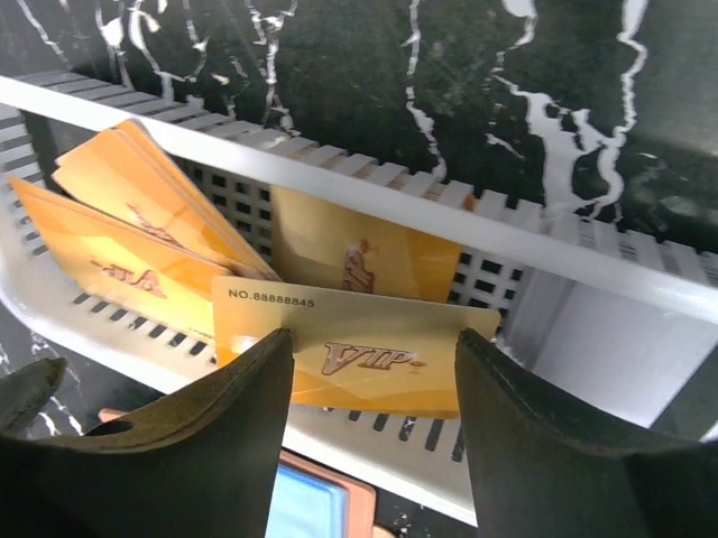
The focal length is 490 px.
Distance from camera: which is greater, point (79, 380) or point (332, 223)?
Answer: point (79, 380)
What distance is point (131, 46) from the camera at, in centimetres? Just the number.
Answer: 16.0
What is the distance between the camera and point (377, 98), in centimetres? Just the number.
Answer: 13.6
Depth check: which is nearer the camera, point (134, 346) or point (159, 22)?
Answer: point (159, 22)
In this image, is point (249, 280) over 6 cm away from the camera?
Answer: yes
